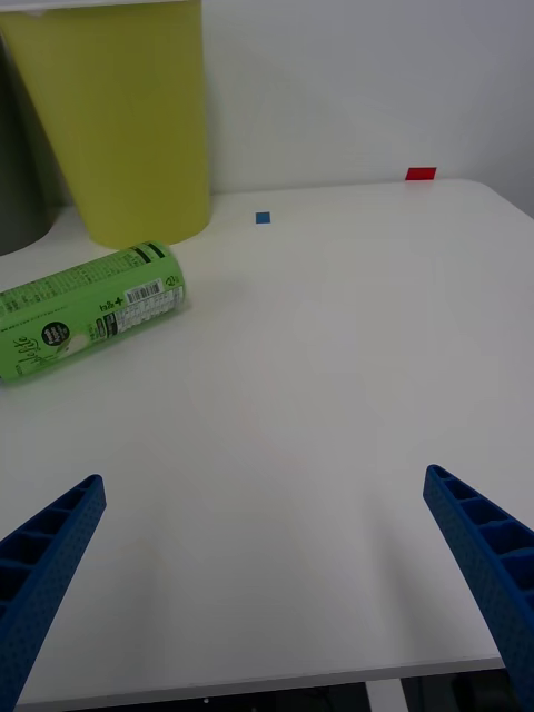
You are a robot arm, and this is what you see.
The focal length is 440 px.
Point to the light green bin, then give the depth in metres. It may not be in the frame, in which case answer 'none'. Answer: (135, 135), 0.430 meters
Say the depth of pixel (342, 83). (Unit: metres) Reply in plain English. Answer: Pixel (342, 83) sits about 0.572 meters away.
How far back is pixel (381, 477) relative to pixel (215, 669), as seen by the camera, in metres? Reply in plain English. Answer: About 0.072 meters.
